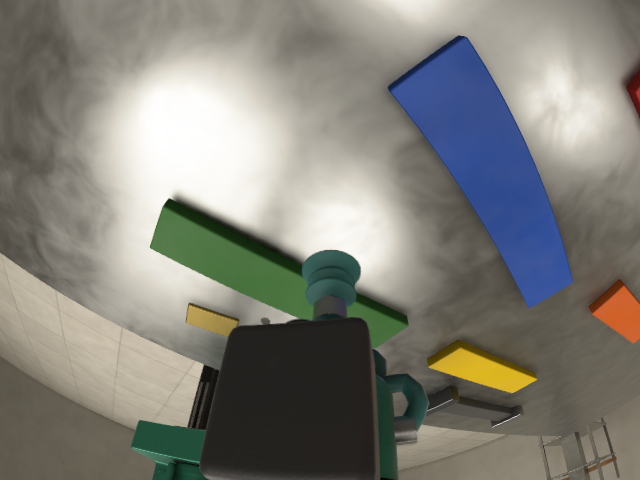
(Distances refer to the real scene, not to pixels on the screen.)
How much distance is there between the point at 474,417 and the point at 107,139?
0.70 metres

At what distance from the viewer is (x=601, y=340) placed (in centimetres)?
37.9

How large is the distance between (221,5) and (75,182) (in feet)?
0.68

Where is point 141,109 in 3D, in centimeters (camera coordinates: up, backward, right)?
(9.5, -19.5, -12.9)

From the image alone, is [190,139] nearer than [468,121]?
No

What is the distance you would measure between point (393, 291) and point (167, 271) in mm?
227

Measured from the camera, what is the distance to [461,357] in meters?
0.36

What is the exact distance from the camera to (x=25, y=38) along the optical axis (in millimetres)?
144

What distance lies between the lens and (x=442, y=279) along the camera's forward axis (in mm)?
290

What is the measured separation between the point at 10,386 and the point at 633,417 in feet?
29.58

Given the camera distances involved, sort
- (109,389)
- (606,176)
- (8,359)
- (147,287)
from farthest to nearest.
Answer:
1. (8,359)
2. (109,389)
3. (147,287)
4. (606,176)

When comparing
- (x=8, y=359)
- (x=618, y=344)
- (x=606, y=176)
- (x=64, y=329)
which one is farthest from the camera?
(x=8, y=359)

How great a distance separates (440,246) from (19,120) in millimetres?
407

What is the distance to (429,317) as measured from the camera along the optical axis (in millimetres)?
328

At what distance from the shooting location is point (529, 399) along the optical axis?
0.52 metres

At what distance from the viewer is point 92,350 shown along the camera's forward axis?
7.596 ft

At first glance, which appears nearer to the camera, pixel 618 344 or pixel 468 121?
pixel 468 121

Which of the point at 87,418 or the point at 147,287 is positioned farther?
the point at 87,418

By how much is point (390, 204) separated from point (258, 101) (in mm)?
122

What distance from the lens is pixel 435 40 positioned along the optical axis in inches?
6.36

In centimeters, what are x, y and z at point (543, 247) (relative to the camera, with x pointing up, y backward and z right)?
(-0.7, -24.2, 20.2)

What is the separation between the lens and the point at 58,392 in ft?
12.26

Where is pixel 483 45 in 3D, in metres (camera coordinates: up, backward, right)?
(0.123, -0.159, 0.103)
